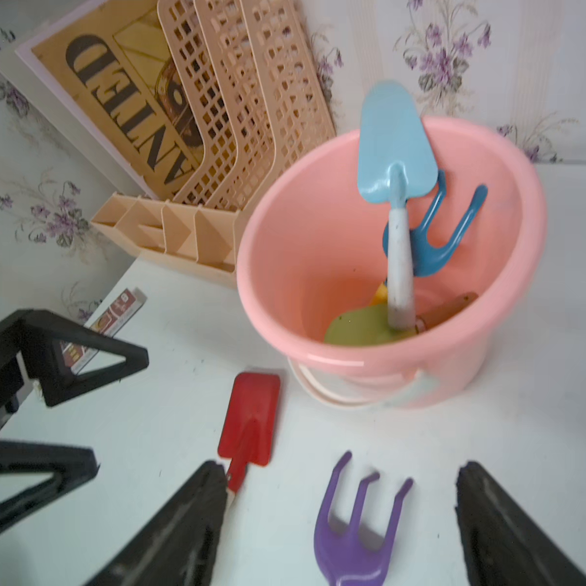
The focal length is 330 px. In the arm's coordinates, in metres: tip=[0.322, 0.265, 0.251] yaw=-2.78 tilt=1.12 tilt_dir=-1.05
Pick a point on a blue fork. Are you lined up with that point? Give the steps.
Blue fork: pixel (429, 259)
Where the gripper would land, going straight down: (423, 527)
Gap right in the image ≈ 0.044 m
Gap up in the image ≈ 0.189 m
Image right, in the arm's axes = (cos(yaw), sin(yaw)) = (cos(-2.78), sin(-2.78)) = (-0.935, -0.354)
Image up, in the arm's axes = (-sin(yaw), cos(yaw)) = (0.354, -0.935)
Move = gap right × image right + gap up × image up = 0.044 × (-0.935, -0.354) + 0.189 × (0.354, -0.935) = (0.026, -0.192) m
Goal = tip + move = (0.322, 0.265) + (0.026, -0.192) = (0.348, 0.073) m
Length of the move = √(0.026² + (-0.192)²) = 0.194 m
Lined up (within 0.02 m)? 0.194 ≥ 0.02, so no
